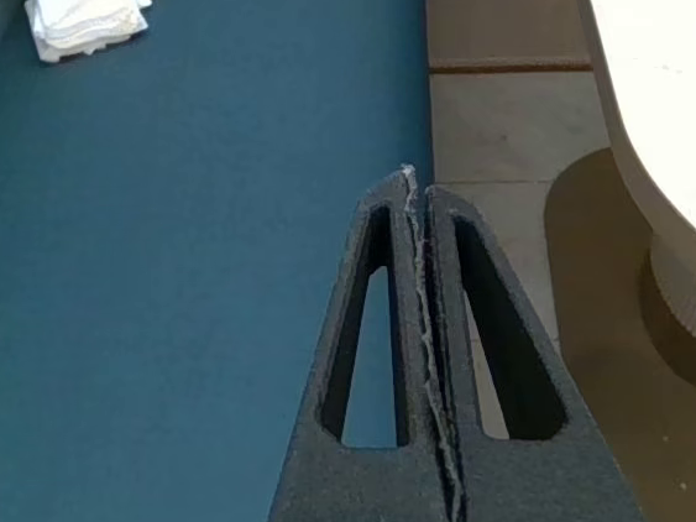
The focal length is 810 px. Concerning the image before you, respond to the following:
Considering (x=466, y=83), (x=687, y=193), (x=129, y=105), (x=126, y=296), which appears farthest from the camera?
(x=466, y=83)

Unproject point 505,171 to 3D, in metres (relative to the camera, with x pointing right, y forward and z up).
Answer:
(0.295, 1.513, 0.171)

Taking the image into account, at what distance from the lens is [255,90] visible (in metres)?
0.937

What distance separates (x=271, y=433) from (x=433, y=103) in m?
1.129

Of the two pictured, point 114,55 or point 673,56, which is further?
point 114,55

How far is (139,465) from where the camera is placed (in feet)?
2.075

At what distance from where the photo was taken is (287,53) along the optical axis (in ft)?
3.210

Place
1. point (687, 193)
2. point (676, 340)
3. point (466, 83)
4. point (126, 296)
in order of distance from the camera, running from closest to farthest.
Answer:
point (687, 193) < point (126, 296) < point (676, 340) < point (466, 83)

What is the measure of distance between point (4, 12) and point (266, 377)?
0.678m

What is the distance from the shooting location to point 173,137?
88.9 centimetres

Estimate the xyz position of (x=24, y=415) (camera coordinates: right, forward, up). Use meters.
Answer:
(-0.269, 0.670, -0.127)

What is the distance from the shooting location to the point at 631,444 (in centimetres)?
109.2

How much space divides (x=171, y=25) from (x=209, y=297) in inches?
18.45

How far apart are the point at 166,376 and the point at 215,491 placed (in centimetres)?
11.7

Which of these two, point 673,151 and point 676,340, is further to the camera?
point 676,340

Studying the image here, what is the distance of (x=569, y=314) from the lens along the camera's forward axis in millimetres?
1235

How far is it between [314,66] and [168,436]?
1.634 ft

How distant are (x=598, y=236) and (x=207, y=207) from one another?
0.757 m

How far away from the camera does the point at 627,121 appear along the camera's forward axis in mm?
374

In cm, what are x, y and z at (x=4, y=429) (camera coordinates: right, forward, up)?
(-28.3, 66.3, -13.8)

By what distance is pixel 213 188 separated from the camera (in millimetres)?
833

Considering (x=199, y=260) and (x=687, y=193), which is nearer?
(x=687, y=193)

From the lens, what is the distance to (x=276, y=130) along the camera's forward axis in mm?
887
